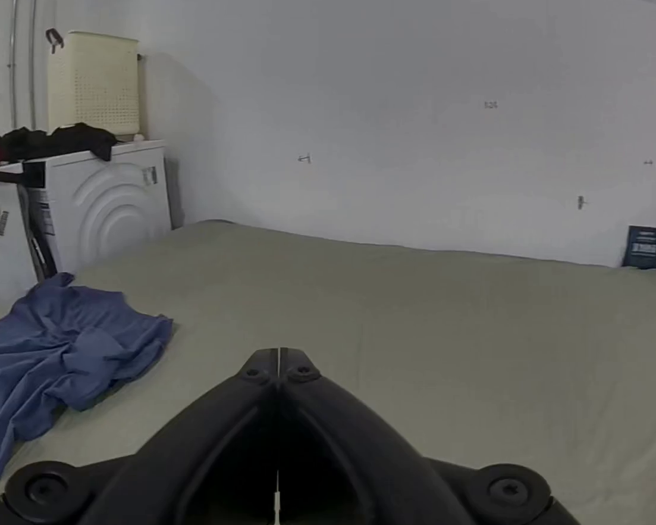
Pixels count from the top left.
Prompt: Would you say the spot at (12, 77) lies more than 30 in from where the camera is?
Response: Yes.

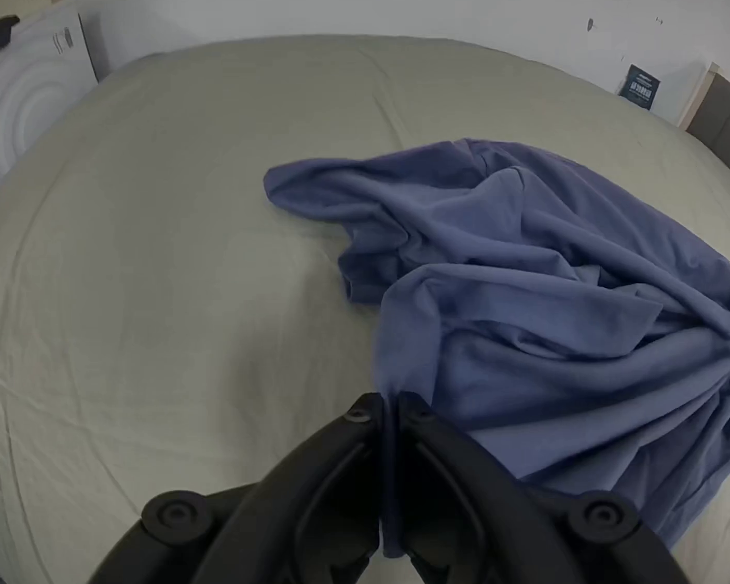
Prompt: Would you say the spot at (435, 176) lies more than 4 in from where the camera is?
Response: Yes.

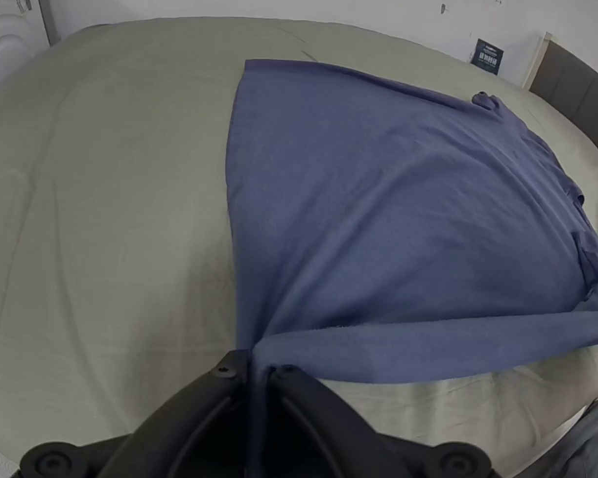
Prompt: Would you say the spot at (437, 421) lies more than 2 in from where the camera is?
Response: Yes.

